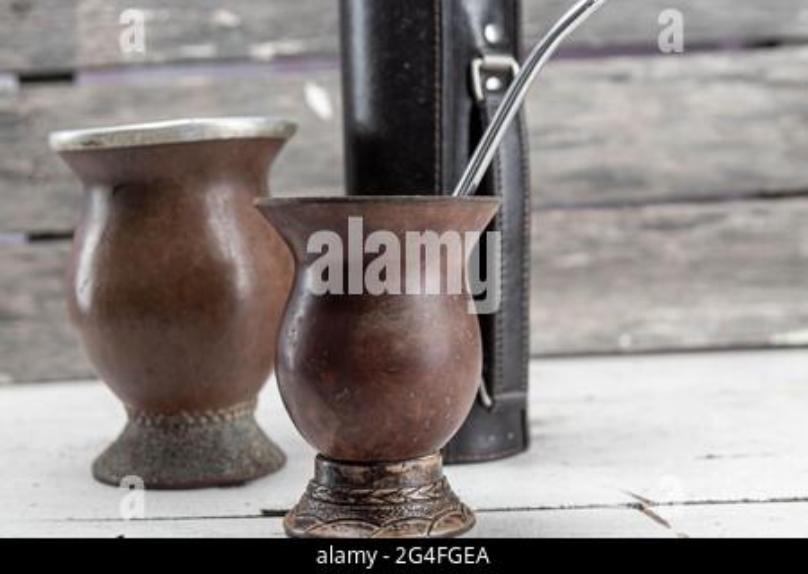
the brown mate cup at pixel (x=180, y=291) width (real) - 80mm.
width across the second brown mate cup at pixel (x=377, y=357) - 65mm.
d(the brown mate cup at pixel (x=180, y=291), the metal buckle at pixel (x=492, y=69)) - 147mm.
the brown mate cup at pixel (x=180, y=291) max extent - 132mm.
